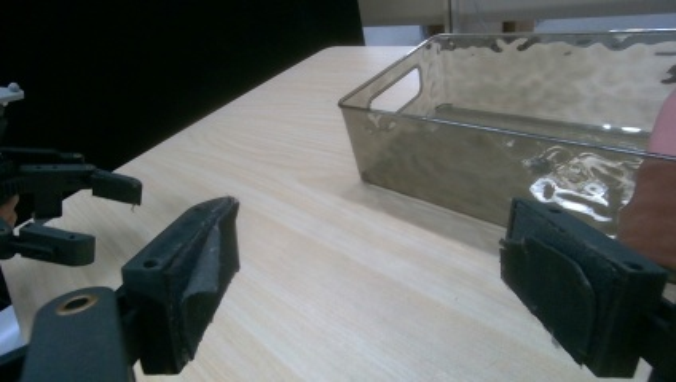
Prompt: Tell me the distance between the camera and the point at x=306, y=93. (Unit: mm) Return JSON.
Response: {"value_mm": 517}

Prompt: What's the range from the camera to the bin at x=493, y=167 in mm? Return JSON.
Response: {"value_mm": 206}

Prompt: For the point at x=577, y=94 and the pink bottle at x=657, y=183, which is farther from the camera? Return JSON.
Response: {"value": "point at x=577, y=94"}

